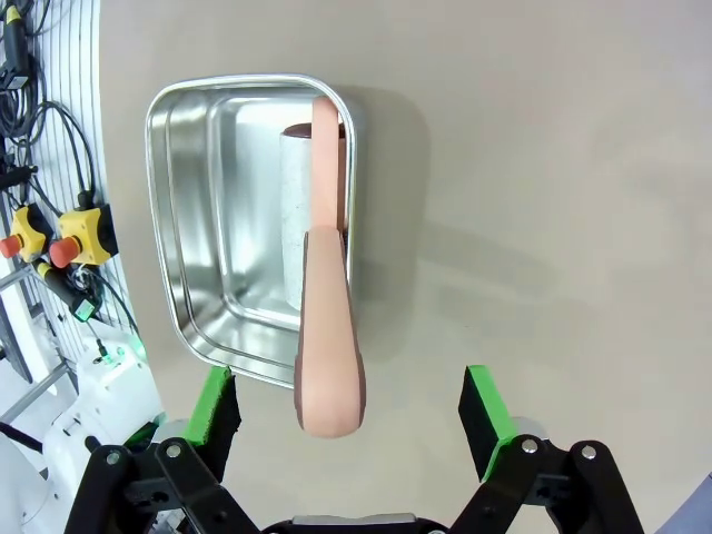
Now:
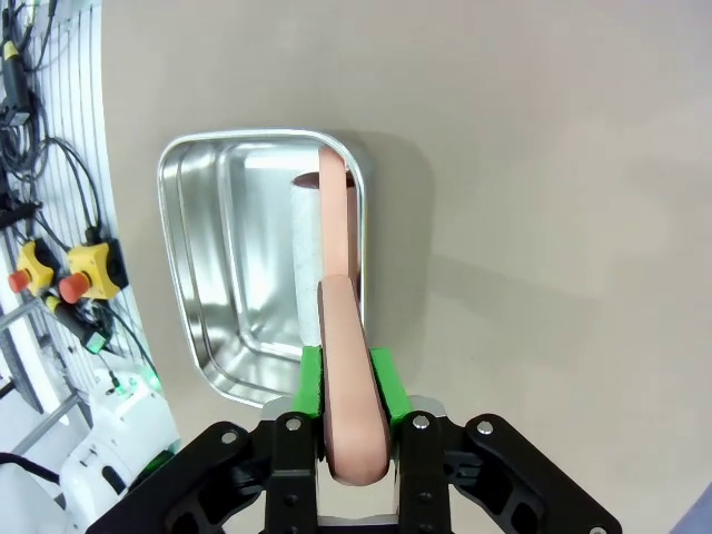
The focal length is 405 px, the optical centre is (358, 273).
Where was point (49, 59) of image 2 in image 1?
[50, 23]
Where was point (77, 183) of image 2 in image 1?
[72, 147]
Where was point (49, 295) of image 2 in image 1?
[41, 261]
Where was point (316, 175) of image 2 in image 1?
[308, 125]
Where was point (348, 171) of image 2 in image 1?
[341, 122]
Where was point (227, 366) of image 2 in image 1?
[208, 329]
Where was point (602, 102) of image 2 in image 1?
[610, 69]
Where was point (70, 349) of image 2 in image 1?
[60, 317]
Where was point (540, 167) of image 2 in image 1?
[543, 131]
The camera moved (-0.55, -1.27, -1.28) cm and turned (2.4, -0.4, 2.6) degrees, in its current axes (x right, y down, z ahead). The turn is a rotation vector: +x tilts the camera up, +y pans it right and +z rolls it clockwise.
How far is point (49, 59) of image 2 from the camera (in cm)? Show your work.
In image 1: (50, 23)
Lens distortion: too large to triangulate
Depth by eye ~ 44.0 cm
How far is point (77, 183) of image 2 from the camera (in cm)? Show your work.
In image 1: (72, 147)
Lens distortion: too large to triangulate
Depth by eye ~ 50.2 cm
